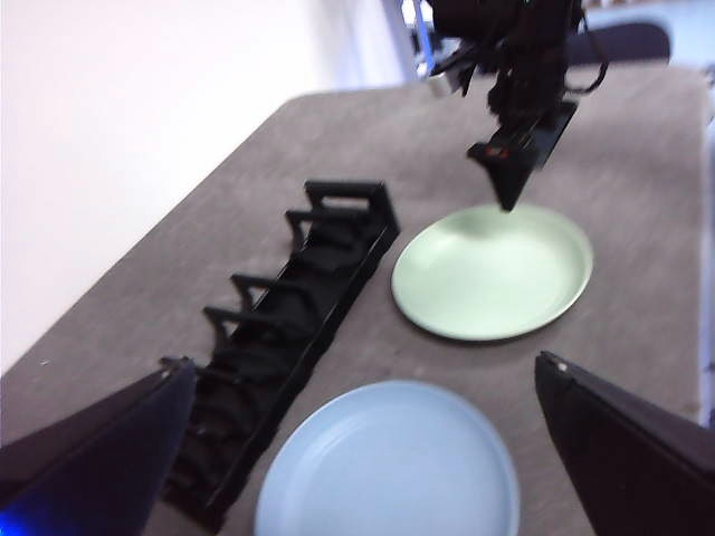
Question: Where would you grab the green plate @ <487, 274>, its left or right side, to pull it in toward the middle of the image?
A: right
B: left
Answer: B

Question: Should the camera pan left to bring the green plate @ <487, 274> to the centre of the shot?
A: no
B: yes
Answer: A

